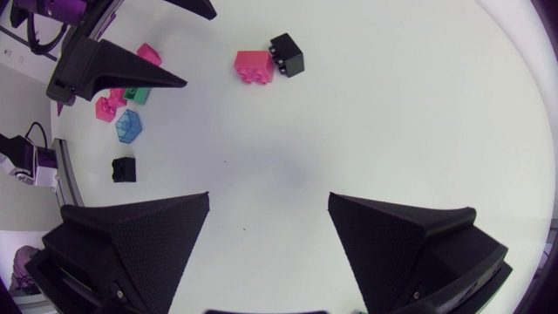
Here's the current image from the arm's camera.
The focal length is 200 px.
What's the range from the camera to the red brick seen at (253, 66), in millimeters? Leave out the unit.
168
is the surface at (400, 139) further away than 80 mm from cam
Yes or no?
yes
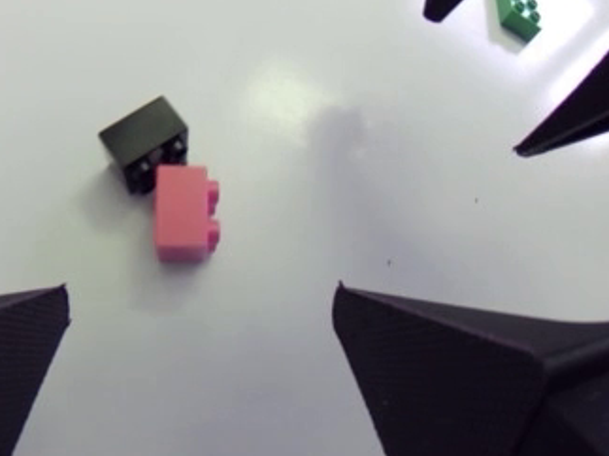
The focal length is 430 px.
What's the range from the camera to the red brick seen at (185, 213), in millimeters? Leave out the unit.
149
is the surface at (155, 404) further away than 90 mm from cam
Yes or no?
yes
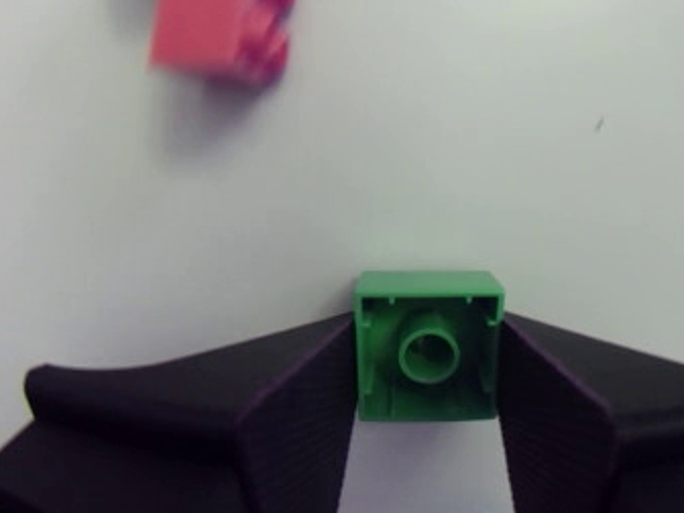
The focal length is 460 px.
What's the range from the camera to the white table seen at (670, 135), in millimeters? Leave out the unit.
103
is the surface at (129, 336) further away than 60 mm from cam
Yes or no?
yes
